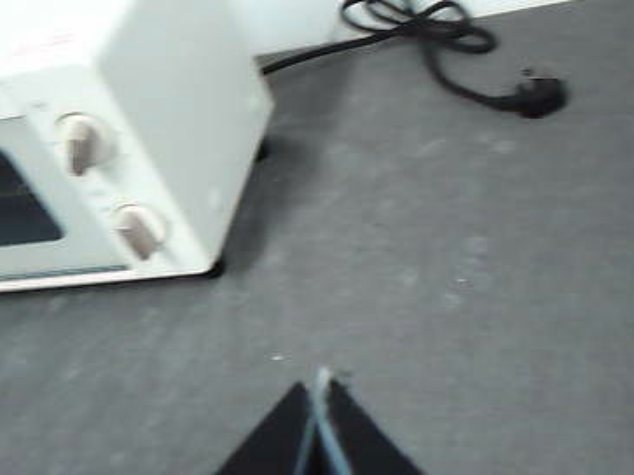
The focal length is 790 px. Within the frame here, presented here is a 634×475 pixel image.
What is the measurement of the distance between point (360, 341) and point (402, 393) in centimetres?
5.2

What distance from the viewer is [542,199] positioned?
21.74 inches

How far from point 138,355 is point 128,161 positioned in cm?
14.6

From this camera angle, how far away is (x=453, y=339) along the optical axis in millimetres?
486

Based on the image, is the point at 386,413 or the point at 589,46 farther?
the point at 589,46

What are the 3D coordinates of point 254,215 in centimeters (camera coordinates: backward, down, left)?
(-63.6, -1.8, 5.1)

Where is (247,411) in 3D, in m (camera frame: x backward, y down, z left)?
(-0.493, 0.109, 0.044)

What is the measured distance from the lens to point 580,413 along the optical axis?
424 mm

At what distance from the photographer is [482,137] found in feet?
2.05

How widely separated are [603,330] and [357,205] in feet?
0.71

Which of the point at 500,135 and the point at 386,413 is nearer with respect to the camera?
the point at 386,413

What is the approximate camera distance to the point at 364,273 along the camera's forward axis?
0.55 metres

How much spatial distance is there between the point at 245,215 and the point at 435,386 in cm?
24.2

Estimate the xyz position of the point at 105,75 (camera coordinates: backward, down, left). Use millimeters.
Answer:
(-460, -94, 123)

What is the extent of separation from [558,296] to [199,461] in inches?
9.51

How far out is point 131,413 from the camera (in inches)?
20.48

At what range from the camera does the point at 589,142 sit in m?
0.58

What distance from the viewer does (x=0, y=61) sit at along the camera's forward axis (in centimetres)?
47.8

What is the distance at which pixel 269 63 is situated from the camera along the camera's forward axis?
2.664 feet

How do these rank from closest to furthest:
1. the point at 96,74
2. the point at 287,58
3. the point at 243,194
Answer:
the point at 96,74 < the point at 243,194 < the point at 287,58

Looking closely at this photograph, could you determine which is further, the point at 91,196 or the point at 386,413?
the point at 91,196

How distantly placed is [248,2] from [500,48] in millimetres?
259

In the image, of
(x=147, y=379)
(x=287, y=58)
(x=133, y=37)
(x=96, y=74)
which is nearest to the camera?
(x=96, y=74)
